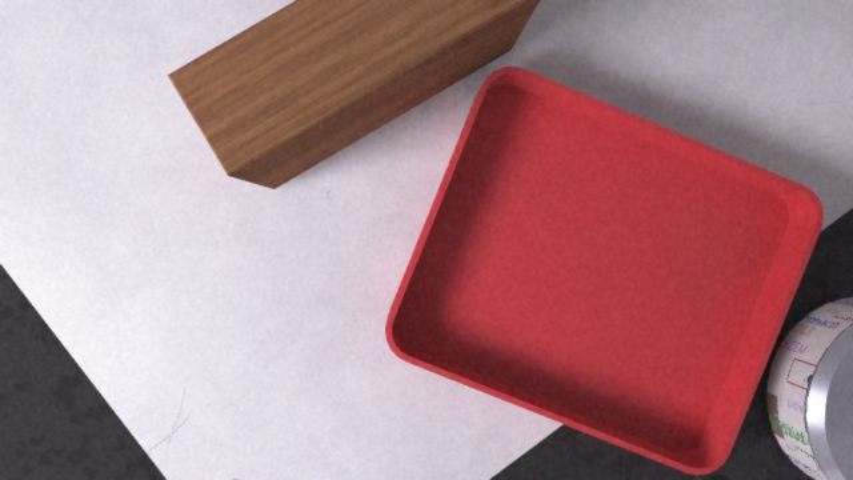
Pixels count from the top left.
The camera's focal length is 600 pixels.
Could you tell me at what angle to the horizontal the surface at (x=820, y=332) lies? roughly 90°
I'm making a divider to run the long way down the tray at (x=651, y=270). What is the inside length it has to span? roughly 144 mm
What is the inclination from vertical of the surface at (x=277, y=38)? roughly 90°
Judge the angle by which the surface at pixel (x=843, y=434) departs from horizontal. roughly 0°
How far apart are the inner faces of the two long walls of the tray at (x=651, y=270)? roughly 120 mm
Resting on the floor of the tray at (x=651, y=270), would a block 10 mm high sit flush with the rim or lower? yes
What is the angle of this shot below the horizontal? roughly 88°
